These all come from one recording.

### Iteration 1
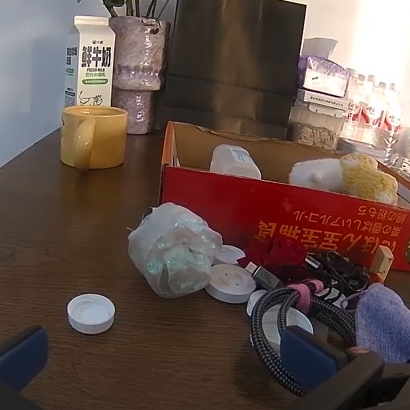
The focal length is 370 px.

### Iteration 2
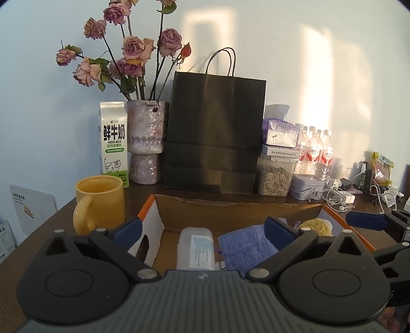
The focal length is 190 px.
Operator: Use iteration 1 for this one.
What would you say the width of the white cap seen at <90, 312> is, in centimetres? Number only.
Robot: 3.0
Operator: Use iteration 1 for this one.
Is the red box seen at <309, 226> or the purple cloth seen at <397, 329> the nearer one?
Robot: purple cloth
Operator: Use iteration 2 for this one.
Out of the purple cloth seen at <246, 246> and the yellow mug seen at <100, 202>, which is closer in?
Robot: purple cloth
